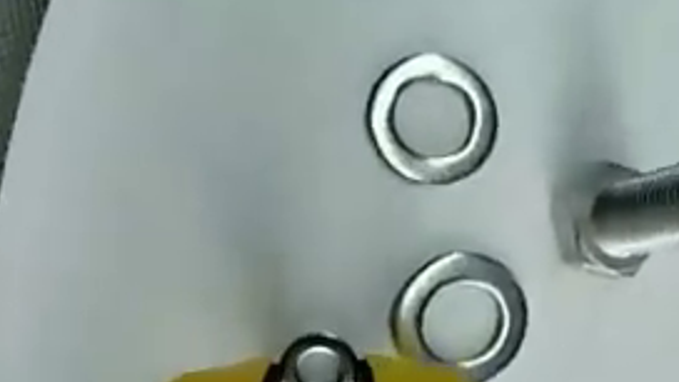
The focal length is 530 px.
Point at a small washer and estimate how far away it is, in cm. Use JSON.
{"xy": [425, 171], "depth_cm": 13.6}
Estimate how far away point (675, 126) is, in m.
0.138
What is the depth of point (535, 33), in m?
0.146
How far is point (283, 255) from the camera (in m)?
0.133
